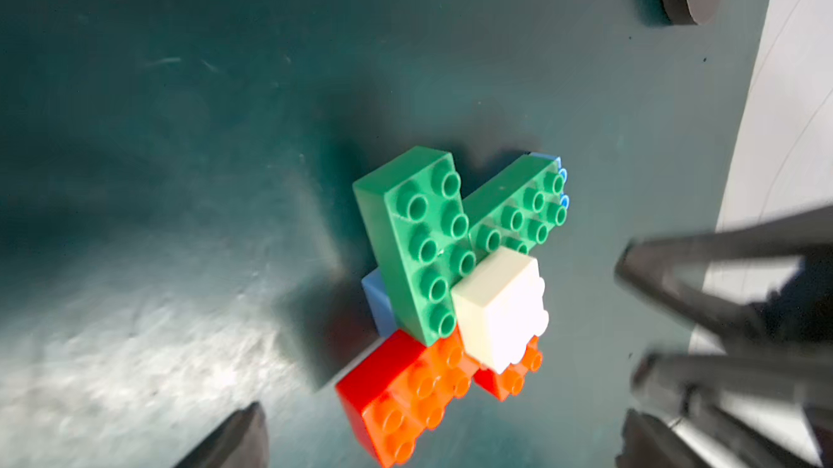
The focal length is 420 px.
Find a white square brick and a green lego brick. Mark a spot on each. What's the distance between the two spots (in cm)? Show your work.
White square brick: at (500, 293), depth ~ 14.9 cm
Green lego brick: at (407, 196), depth ~ 13.1 cm
Offset across the image ~ 4.4 cm
Depth offset = 14.9 - 13.1 = 1.8 cm
Straight-line distance = sqrt(offset across the image**2 + depth offset**2) = sqrt(4.4**2 + 1.8**2) = 4.8 cm
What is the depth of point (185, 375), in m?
0.13
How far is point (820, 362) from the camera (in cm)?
11.2
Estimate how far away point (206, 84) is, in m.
0.12
